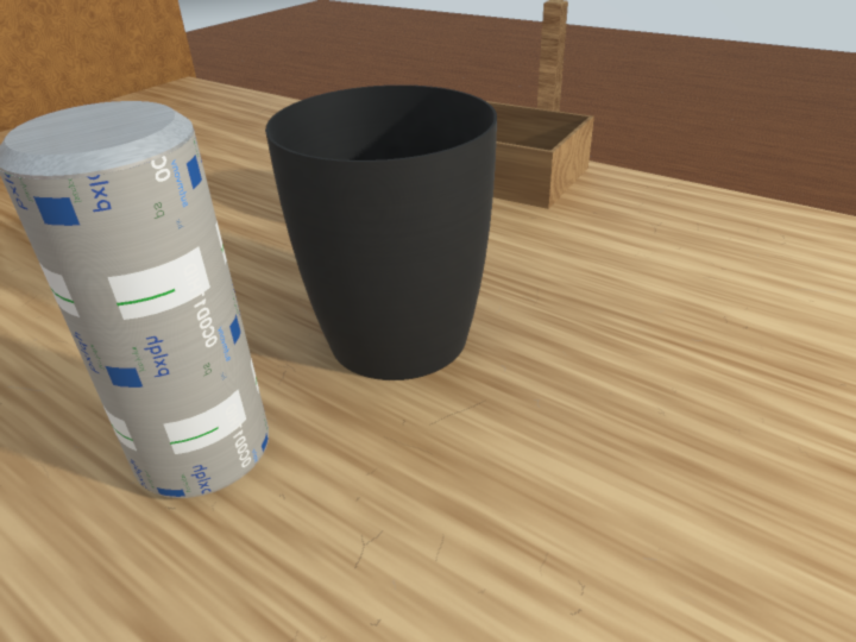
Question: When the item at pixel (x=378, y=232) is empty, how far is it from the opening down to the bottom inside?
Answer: 10.6 cm.

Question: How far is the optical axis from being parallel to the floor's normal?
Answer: 54 degrees.

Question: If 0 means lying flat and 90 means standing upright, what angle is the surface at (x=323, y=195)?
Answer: 89 degrees.

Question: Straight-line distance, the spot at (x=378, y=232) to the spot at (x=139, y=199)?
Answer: 8.6 cm.

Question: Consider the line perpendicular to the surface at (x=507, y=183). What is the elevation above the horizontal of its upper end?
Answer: 0 degrees.

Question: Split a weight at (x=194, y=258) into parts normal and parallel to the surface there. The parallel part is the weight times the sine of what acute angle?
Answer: 90 degrees.

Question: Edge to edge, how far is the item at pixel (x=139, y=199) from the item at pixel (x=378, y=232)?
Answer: 3.4 cm.

